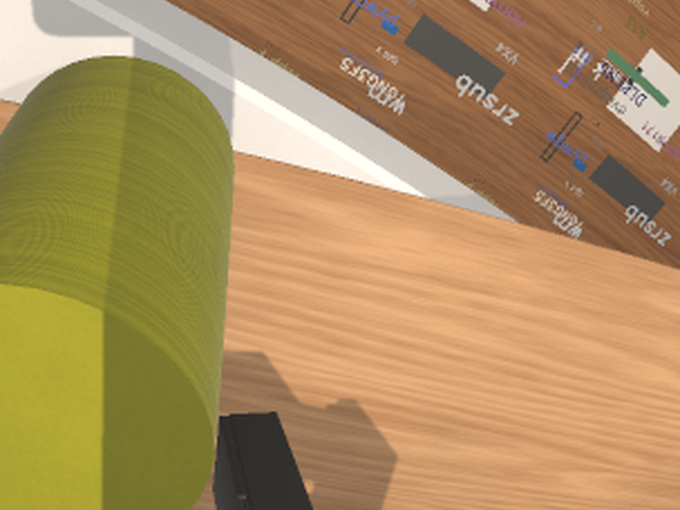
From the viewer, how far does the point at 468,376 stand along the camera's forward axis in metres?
0.198

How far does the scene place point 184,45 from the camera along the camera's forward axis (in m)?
0.152

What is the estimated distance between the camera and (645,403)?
20.9cm

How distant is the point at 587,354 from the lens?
0.198 metres

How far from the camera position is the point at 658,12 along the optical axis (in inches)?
36.31

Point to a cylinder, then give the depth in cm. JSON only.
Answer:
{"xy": [65, 318], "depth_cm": 8.3}
